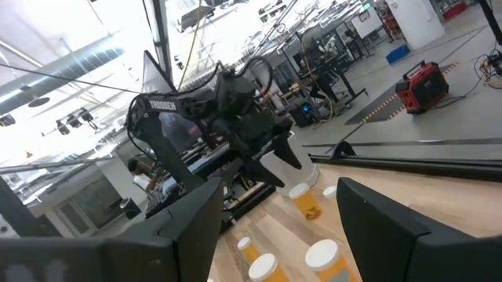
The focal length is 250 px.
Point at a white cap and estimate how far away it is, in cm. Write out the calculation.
Position in the image: (323, 254)
Edge pixels: (310, 267), (335, 242)
Size in pixels = sqrt((335 - 310)**2 + (267 - 242)**2) = 35 px
Real size ~ 4.4 cm
Depth = focal length * real size / size in pixels = 250 * 4.4 / 35 = 31.4 cm
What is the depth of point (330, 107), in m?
4.901
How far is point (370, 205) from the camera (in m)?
0.074
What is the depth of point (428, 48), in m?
4.677
